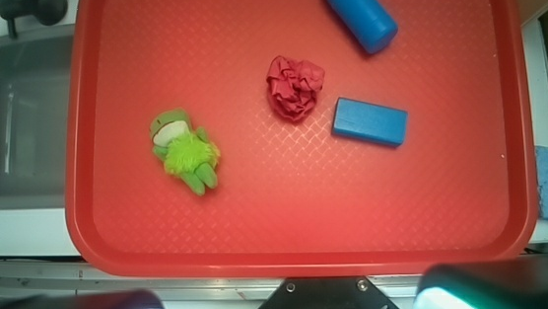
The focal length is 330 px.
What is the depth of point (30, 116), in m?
0.30
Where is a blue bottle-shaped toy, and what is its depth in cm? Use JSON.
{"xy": [353, 4], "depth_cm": 27.6}
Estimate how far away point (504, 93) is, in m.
0.30
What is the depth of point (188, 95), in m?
0.30
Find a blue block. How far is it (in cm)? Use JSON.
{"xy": [370, 120], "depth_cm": 28.5}
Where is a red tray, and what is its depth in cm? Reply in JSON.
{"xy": [296, 231], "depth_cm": 29.3}
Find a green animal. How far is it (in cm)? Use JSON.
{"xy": [183, 148], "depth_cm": 25.4}
